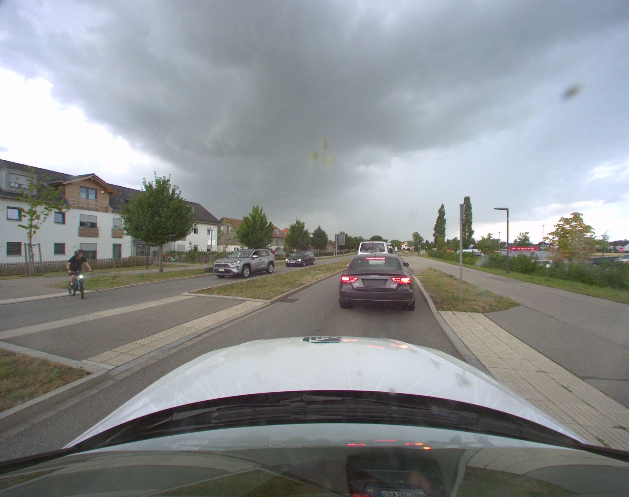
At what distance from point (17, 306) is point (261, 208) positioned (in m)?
22.0

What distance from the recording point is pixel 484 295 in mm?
7060

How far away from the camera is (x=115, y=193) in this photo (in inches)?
1028

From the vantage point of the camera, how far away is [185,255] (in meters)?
35.3

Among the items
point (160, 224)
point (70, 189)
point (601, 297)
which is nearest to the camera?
point (601, 297)

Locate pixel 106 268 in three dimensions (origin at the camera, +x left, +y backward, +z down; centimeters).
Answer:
(2044, -2260, 203)

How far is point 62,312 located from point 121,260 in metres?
22.0

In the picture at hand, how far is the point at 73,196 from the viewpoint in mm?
23114

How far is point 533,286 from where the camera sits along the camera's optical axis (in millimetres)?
9593

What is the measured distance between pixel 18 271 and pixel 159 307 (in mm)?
20838

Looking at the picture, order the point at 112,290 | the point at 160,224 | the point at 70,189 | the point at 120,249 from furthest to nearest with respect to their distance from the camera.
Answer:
the point at 120,249
the point at 70,189
the point at 160,224
the point at 112,290

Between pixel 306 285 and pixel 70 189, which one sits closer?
pixel 306 285

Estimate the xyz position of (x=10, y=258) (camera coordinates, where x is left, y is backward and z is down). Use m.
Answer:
(25.41, -19.36, 0.89)

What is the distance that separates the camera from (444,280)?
10339mm

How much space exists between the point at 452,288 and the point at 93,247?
108 ft

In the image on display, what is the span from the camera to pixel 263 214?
28008 mm

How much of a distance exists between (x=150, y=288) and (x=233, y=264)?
3.72 metres

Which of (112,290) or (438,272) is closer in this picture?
(112,290)

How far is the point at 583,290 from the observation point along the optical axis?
27.7 ft

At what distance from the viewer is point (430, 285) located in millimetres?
8795

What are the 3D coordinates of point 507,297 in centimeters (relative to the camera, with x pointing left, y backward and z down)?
(-553, -691, 145)

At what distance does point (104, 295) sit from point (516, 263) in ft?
84.2

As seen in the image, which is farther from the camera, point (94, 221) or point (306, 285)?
point (94, 221)
